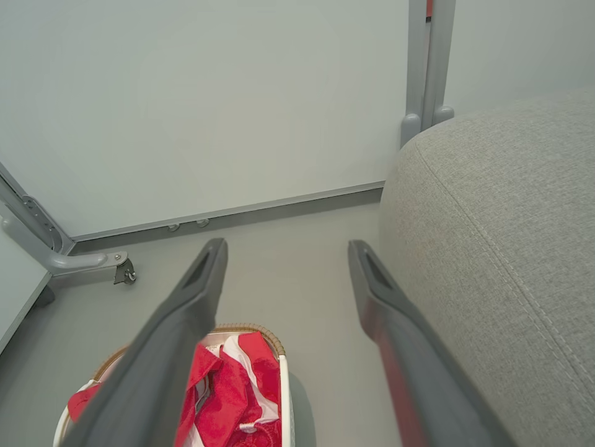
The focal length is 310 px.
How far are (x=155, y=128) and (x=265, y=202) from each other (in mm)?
310

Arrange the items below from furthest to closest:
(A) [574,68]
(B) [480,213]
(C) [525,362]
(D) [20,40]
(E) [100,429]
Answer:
1. (A) [574,68]
2. (D) [20,40]
3. (B) [480,213]
4. (C) [525,362]
5. (E) [100,429]

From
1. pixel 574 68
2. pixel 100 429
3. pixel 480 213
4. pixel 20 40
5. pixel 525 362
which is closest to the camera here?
pixel 100 429

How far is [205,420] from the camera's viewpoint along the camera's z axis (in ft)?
1.259

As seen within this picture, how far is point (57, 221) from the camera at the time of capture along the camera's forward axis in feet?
2.599

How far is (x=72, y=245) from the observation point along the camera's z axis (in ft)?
2.765

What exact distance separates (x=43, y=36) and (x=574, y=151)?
0.804 metres

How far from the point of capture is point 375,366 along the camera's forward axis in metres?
0.516

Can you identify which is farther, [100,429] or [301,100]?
[301,100]

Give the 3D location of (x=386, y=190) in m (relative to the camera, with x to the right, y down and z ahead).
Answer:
(0.129, -0.048, 0.454)

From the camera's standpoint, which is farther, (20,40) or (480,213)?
(20,40)

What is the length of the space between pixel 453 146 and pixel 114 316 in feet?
2.496

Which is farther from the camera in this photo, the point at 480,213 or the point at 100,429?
the point at 480,213

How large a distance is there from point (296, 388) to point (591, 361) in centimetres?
41.8

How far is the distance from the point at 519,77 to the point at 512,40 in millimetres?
81

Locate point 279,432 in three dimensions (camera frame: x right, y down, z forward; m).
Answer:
(-0.023, 0.265, 0.384)

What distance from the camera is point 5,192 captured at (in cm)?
68.2

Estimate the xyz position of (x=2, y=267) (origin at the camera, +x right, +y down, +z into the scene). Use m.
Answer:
(-0.651, 0.097, 0.613)

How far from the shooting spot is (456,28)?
0.564 meters

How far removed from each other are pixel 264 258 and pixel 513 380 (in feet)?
1.891

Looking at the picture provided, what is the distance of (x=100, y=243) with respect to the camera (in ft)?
2.987

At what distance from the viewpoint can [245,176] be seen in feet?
2.417

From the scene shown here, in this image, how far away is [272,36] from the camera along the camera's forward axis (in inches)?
21.68
